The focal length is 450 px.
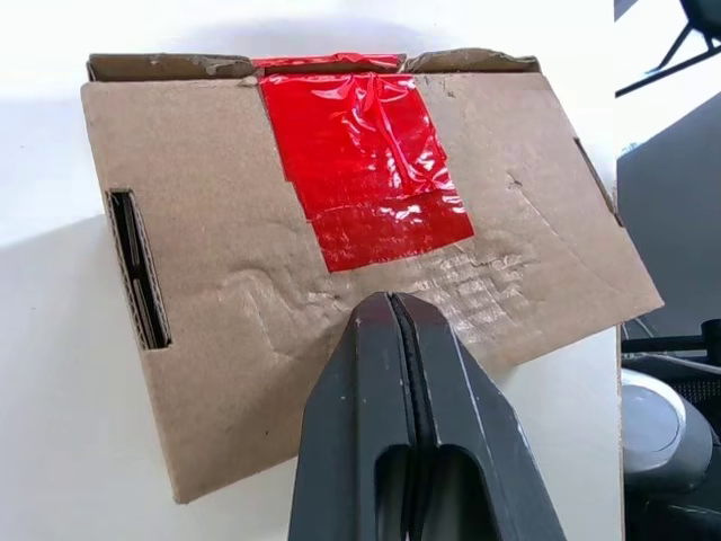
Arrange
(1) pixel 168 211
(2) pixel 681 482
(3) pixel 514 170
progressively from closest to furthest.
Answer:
(1) pixel 168 211
(3) pixel 514 170
(2) pixel 681 482

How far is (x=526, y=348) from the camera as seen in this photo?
121 millimetres

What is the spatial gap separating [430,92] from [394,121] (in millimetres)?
20

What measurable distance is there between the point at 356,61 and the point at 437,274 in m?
0.069

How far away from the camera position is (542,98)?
158 millimetres

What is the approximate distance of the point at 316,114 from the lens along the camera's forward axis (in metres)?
0.121

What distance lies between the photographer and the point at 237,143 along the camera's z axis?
11.0 cm

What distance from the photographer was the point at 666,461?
324 millimetres

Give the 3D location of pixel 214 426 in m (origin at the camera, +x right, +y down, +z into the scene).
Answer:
(-0.029, 0.031, 0.088)

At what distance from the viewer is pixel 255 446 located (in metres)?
0.089

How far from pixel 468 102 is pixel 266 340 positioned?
0.331ft

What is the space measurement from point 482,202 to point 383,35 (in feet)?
0.450

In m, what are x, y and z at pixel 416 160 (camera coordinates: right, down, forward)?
(0.016, -0.032, 0.128)

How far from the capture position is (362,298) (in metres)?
0.109

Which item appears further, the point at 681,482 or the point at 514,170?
the point at 681,482

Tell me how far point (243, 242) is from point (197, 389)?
3.4 centimetres

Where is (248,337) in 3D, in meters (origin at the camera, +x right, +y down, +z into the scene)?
(-0.024, 0.014, 0.096)

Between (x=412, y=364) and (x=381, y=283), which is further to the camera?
(x=381, y=283)

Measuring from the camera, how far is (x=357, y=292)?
109mm

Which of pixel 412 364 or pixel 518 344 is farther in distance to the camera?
pixel 518 344

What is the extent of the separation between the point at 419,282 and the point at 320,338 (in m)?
0.032

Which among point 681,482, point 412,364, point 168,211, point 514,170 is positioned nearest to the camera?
point 412,364

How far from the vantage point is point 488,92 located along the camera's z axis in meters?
0.149
